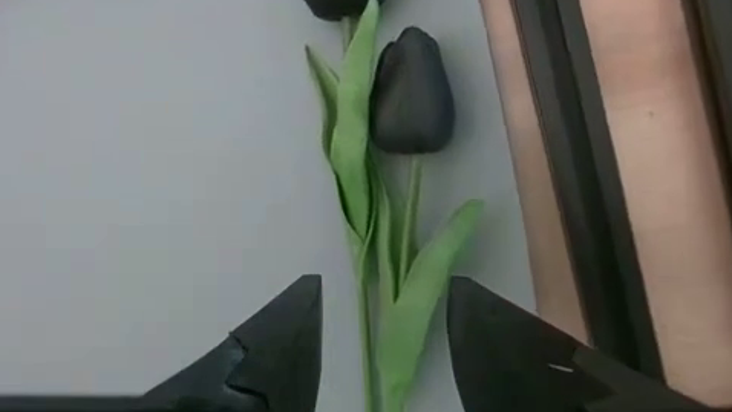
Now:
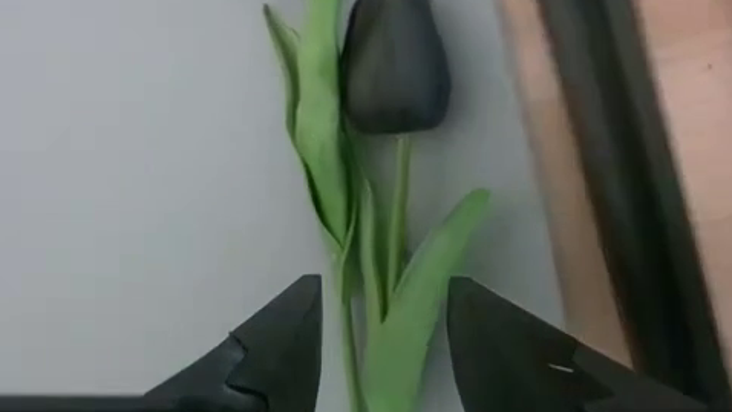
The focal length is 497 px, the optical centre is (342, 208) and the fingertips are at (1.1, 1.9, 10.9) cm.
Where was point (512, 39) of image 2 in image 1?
[502, 83]
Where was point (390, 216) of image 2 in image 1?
[403, 219]
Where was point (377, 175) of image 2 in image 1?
[393, 185]
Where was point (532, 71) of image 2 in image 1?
[517, 106]
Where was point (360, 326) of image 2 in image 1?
[374, 303]
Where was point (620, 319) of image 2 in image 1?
[580, 304]
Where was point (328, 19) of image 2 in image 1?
[365, 66]
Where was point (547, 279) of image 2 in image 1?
[524, 271]
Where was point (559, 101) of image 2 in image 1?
[537, 130]
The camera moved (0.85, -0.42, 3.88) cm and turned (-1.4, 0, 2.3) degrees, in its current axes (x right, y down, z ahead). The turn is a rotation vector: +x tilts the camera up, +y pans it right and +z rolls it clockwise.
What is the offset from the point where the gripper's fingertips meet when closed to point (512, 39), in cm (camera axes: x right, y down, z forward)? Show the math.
Match in image 1: (502, 83)
Lens distortion: small
With the camera's turn undone = (502, 83) rotated by (1.4, 0, -2.3) degrees = (498, 64)
Disparity in y = 64 - 39 = 25 px
Pixels from centre = 64 - 208 = -144 px
Depth = (focal length · move down - pixels from centre · move ahead) / disparity = (497 · (-0.42) - (-144) · 3.88) / 25 = (-208.74 - (-558.72)) / 25 = 349.98 / 25 = 14.0 cm
Right of the camera = (x - centre x) · depth / focal length = (512 - 342) · 14.0 / 497 = 4.8 cm
Down from the camera = (y - centre y) · depth / focal length = (39 - 208) · 14.0 / 497 = -4.8 cm
From the fingertips = (right, down, depth) - fingertips = (4.8, -4.8, 14.0) - (1.1, 1.9, 10.9) = (3.7, -6.7, 3.1) cm
Between the fingers? no
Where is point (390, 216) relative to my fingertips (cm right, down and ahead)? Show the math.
Match in image 1: (403, 219)
Lens distortion: small
With the camera's turn undone = (403, 219) rotated by (1.4, 0, -2.3) degrees = (403, 204)
Disparity in x = 403 - 390 = 13 px
Pixels from centre = 403 - 342 = 61 px
Depth = (focal length · move right - pixels from centre · move ahead) / disparity = (497 · 0.85 - 61 · 3.88) / 13 = (422.45 - 236.68) / 13 = 185.77 / 13 = 14.3 cm
Right of the camera = (x - centre x) · depth / focal length = (390 - 342) · 14.3 / 497 = 1.4 cm
Down from the camera = (y - centre y) · depth / focal length = (216 - 208) · 14.3 / 497 = 0.2 cm
From the fingertips = (right, down, depth) - fingertips = (1.4, 0.2, 14.3) - (1.1, 1.9, 10.9) = (0.3, -1.7, 3.4) cm
Between the fingers? no
